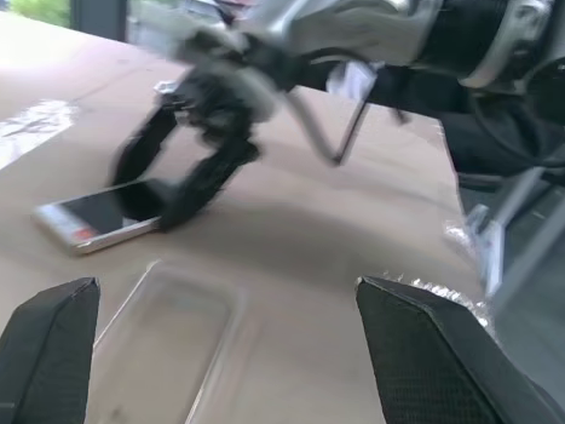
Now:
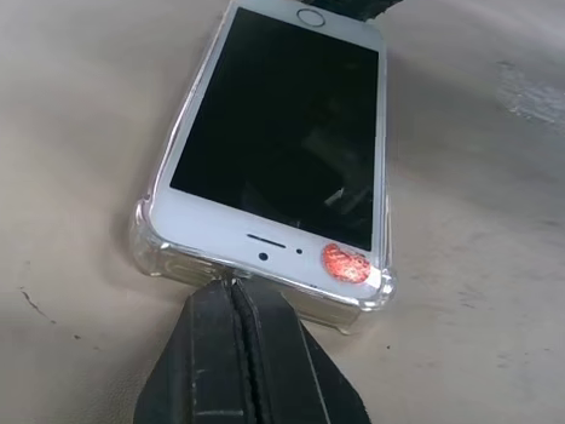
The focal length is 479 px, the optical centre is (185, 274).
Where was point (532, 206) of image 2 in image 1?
[332, 368]
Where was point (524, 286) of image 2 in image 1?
[309, 423]
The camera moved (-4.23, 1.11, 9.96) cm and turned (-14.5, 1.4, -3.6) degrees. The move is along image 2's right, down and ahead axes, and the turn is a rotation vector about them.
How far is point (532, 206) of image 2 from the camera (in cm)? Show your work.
Same point in image 1: (332, 368)
Lens distortion: too large to triangulate
Depth ≈ 14.8 cm
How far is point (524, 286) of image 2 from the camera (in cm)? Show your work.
Same point in image 1: (309, 423)
Lens distortion: too large to triangulate
Depth ≈ 12.5 cm
